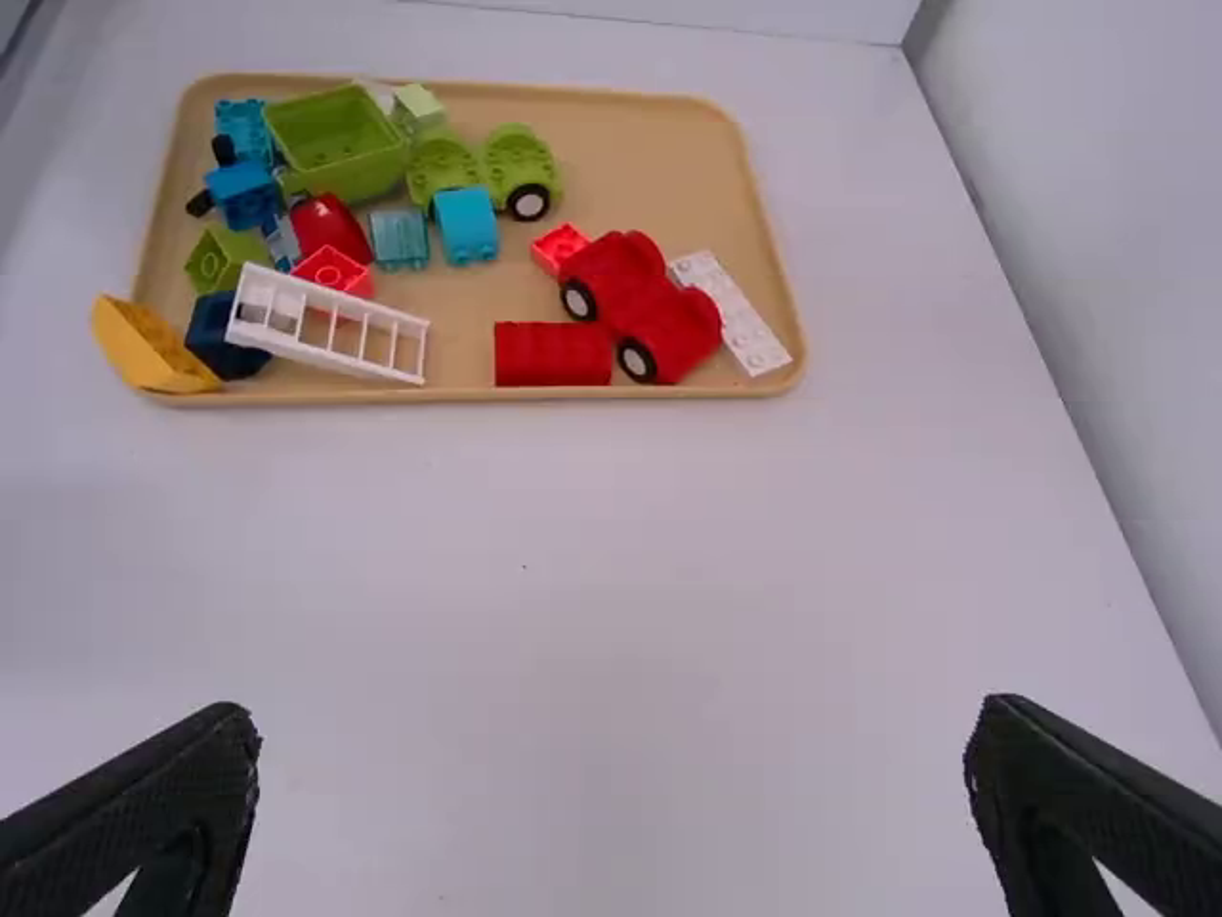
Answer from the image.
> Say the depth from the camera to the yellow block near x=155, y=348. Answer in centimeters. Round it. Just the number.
36
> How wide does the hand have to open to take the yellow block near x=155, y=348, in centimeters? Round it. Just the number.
3
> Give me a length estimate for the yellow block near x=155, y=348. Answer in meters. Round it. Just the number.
0.06
